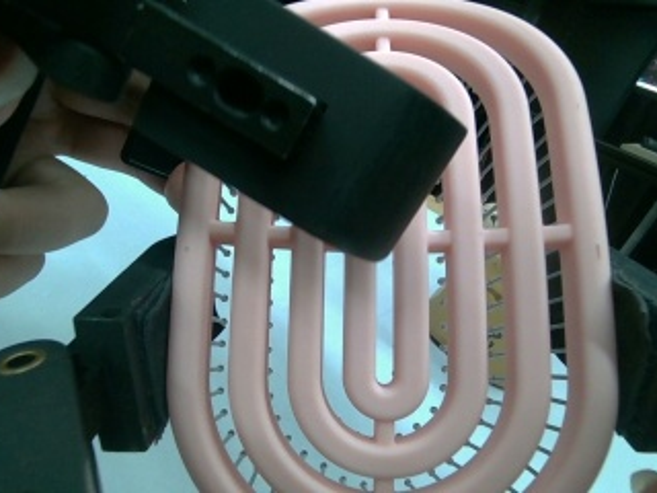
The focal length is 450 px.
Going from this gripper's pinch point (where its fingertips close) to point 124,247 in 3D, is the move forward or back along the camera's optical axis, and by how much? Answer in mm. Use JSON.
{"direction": "forward", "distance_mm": 182}

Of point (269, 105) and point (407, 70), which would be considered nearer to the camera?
point (269, 105)

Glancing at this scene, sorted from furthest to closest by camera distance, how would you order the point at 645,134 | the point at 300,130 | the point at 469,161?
the point at 645,134, the point at 469,161, the point at 300,130

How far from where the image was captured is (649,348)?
6.1 centimetres

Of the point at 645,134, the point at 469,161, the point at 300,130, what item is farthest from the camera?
the point at 645,134

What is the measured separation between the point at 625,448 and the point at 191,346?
300mm

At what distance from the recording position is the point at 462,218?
7.2 cm

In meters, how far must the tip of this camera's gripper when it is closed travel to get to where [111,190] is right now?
0.303

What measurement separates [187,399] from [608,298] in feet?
0.216

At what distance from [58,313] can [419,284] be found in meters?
0.224

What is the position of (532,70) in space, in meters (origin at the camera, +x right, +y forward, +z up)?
(0.037, 0.081, 0.032)

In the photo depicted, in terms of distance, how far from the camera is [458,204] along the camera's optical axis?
0.073 meters

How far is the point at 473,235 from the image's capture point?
0.234ft

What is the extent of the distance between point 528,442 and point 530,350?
0.014 metres

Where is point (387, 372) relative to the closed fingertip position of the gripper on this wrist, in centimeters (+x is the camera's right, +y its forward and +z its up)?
(2.4, 15.6, -7.0)

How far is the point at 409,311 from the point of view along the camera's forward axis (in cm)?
7.1

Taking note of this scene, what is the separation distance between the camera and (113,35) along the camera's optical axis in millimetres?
55

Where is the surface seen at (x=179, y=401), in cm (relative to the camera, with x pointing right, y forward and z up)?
(-2.3, 6.8, -2.4)

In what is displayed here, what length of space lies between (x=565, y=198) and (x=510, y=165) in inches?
0.40

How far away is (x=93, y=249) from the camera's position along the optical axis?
0.928ft

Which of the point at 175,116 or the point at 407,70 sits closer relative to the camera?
the point at 175,116

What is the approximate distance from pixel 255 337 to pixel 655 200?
1695 millimetres

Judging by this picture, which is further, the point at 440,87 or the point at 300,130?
the point at 440,87

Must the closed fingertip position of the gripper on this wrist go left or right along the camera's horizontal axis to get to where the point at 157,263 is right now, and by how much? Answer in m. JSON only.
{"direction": "left", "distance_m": 0.039}

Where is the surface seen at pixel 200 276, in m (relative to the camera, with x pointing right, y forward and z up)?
(-0.020, 0.069, -0.005)

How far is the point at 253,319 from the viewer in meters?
0.071

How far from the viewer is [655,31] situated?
1156 millimetres
